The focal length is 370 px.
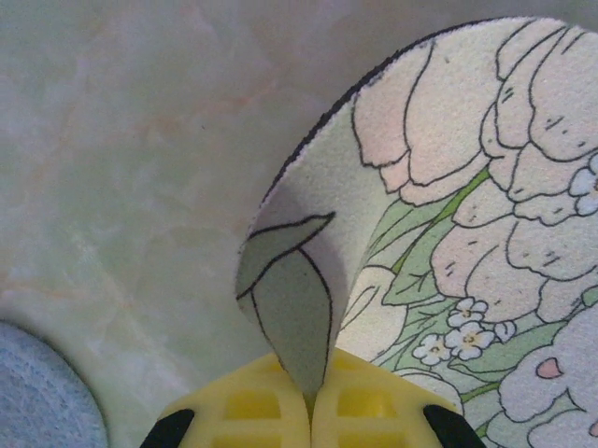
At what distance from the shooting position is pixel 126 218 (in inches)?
5.16

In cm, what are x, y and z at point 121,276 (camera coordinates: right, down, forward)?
(-6.8, 2.0, 13.7)

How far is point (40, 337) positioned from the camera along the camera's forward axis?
150mm

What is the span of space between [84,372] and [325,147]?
0.150 m

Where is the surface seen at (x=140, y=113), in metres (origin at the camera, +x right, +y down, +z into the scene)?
(-0.054, -0.037, 0.122)

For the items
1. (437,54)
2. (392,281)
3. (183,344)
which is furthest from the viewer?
(183,344)

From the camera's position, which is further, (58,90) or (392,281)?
(58,90)

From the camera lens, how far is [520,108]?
0.075 meters

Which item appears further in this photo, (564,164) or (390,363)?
(390,363)

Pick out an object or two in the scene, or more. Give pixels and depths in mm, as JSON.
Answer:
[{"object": "coaster", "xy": [448, 233], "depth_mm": 89}]

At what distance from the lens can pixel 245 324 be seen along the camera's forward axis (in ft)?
0.433

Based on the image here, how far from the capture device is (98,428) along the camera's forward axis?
0.150 m

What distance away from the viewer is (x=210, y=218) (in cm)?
12.5

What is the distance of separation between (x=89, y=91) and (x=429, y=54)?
0.370 feet

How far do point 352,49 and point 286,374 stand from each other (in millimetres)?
90

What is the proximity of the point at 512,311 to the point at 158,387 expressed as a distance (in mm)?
132

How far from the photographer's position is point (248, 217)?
0.123 m

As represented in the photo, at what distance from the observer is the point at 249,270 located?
6.2cm
